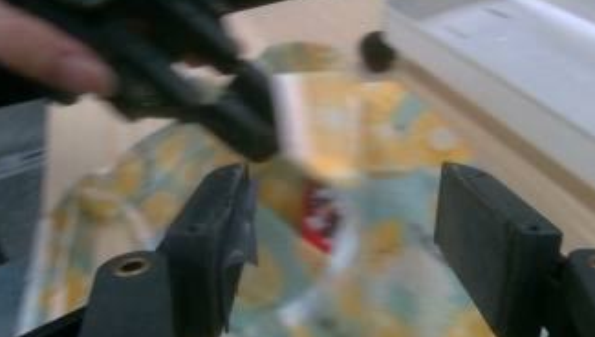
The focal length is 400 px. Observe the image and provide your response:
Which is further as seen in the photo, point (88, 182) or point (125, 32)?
point (88, 182)

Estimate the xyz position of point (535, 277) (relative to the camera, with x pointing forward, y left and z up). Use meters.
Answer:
(0.070, -0.042, -0.019)

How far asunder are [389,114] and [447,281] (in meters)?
0.116

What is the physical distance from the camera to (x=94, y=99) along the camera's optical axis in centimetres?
40.0

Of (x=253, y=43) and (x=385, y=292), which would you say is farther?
(x=253, y=43)

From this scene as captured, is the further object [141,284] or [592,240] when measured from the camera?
[592,240]

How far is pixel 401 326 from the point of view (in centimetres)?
19.9

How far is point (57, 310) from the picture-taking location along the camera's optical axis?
0.799 feet

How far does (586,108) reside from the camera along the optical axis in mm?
307

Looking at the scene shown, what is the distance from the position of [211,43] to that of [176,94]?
0.043 m

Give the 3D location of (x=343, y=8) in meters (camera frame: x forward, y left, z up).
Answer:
(0.502, -0.058, 0.204)

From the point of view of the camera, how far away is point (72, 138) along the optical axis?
363mm

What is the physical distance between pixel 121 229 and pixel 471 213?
0.862 ft

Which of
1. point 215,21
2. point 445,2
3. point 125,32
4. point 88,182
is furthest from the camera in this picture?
point 445,2

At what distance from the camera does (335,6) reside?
50.6 centimetres

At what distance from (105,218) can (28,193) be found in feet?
3.802

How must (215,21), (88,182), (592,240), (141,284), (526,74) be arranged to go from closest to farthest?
(141,284) < (215,21) < (592,240) < (88,182) < (526,74)

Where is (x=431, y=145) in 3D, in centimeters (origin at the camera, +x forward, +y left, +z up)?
(25.9, -8.8, 1.5)

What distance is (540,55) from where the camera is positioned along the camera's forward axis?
36.1 cm

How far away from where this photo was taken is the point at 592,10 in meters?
0.384

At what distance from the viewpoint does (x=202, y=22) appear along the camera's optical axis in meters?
0.189

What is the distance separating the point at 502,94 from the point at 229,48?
19.9 centimetres

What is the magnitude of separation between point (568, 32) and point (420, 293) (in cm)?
33.6
